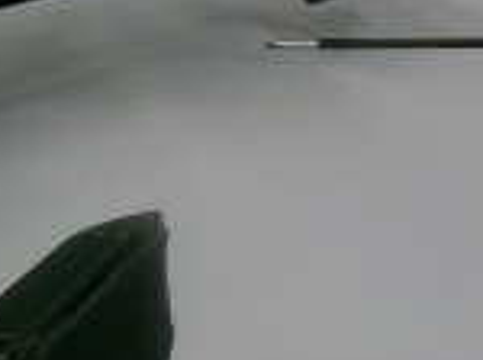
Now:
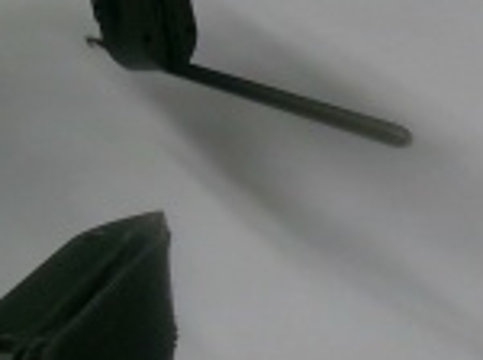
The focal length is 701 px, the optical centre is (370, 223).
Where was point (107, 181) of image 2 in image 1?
[158, 183]
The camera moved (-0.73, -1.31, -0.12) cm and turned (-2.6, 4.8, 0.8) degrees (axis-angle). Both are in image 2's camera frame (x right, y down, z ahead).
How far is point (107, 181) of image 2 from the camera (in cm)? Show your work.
Match in image 1: (158, 183)
Lens distortion: small
Corrected for the turn = (158, 183) rotated by (2.6, -4.8, -0.8) degrees = (90, 153)
Shift in y = 153 - 181 = -28 px
Pixels from centre = 153 - 223 = -70 px
Depth = (focal length * move down - pixels from centre * move ahead) / shift = (701 * (-1.31) - (-70) * (-0.12)) / (-28) = (-918.31 - 8.4) / (-28) = -926.71 / (-28) = 33.1 cm
